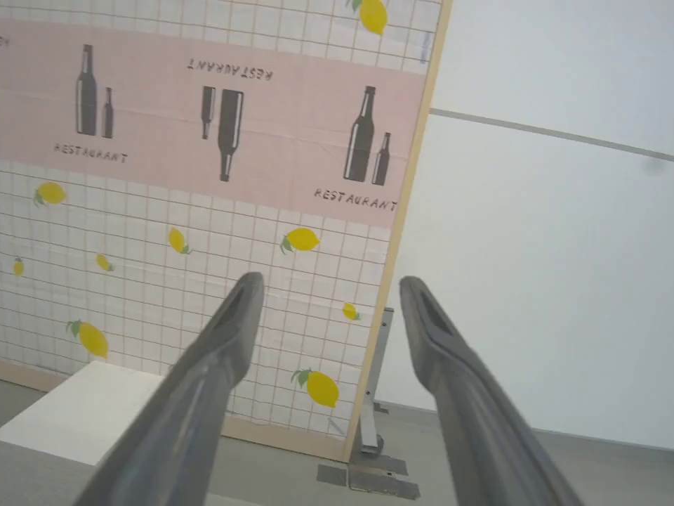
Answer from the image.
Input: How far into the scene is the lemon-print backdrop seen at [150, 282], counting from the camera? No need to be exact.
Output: 794 millimeters.
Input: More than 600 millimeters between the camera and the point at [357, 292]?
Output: Yes.
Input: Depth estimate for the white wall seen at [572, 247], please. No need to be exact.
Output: 907 millimeters.
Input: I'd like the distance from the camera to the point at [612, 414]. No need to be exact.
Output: 1016 millimeters.
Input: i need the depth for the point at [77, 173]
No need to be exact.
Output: 744 millimeters.
